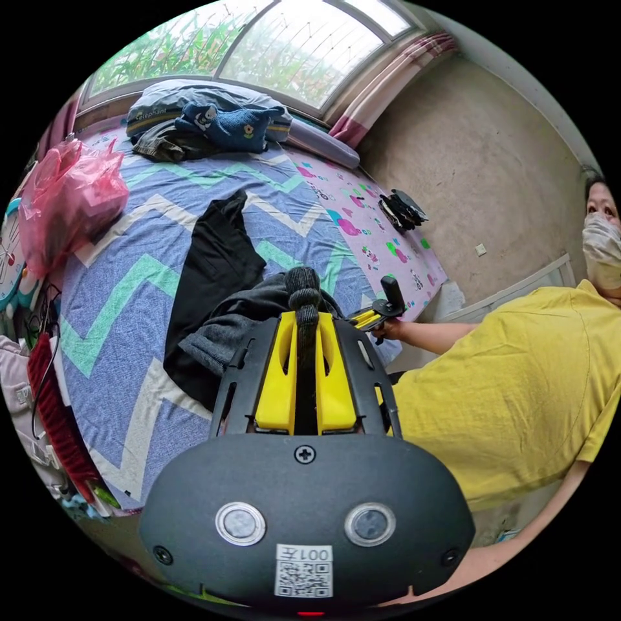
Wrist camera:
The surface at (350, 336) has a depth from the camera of 4.0 inches.
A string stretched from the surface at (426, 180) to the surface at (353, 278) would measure 57.9 inches.
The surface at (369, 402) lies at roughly 2.7 inches from the camera.
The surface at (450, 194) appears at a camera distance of 41.1 inches.
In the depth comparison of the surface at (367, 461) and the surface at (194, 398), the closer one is the surface at (367, 461).
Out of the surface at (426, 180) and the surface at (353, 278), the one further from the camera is the surface at (426, 180).
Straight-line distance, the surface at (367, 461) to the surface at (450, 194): 72.2 inches.
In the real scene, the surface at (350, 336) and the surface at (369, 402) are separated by 1.6 inches, point to point.
